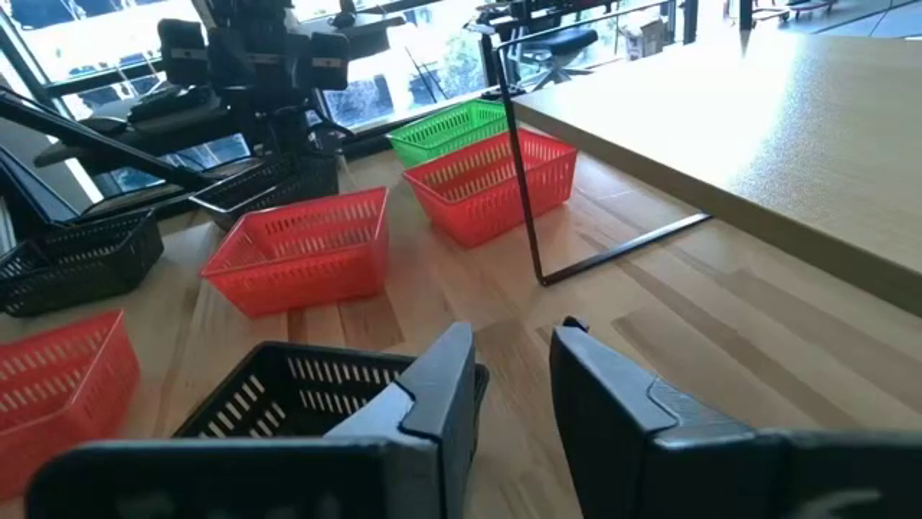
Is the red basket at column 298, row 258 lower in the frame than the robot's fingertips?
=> No.
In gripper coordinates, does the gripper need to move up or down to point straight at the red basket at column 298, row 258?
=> Move the gripper down.
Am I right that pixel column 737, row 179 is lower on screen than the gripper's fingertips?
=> No.
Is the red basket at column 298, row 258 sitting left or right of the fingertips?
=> Easy: left.
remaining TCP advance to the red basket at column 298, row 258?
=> Approximately 26.6 centimetres.
